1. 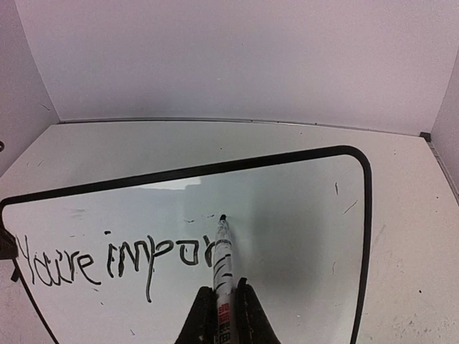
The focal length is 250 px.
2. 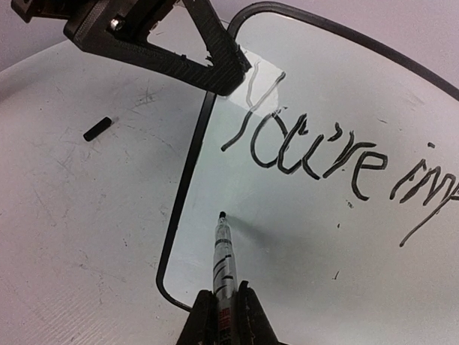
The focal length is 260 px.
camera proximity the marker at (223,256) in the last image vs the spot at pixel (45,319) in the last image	marker at (223,256) in the last image
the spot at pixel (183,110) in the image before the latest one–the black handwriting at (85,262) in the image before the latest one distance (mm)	529
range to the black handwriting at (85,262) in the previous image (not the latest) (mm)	156
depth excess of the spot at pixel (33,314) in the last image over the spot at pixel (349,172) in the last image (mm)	38
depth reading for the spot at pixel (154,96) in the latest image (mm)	364
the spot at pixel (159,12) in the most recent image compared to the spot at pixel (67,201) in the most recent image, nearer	spot at pixel (159,12) in the most recent image
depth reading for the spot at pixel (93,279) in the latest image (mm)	199
